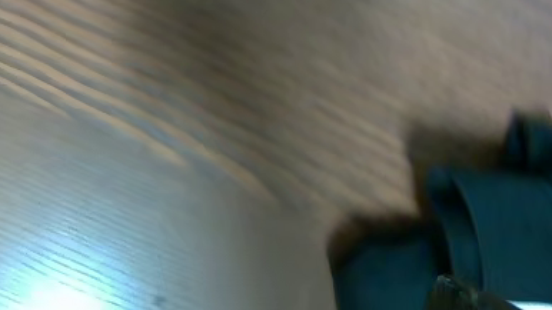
measured distance the spot at pixel (376, 272) to the spot at pixel (498, 23) (centimetres) = 19
the spot at pixel (305, 202) distance from the spot at pixel (230, 80) (centimetres) = 9
viewer distance to the spot at pixel (230, 80) (centimetres) = 28
depth to the spot at pixel (218, 256) (centimetres) = 28
the spot at pixel (305, 202) observed depth (centimetres) = 30
foreground pick, the spot at pixel (376, 272) vs the spot at pixel (439, 62) = spot at pixel (376, 272)
the spot at pixel (220, 45) z-depth (centimetres) = 28
the spot at pixel (498, 23) camera range (centimetres) = 33
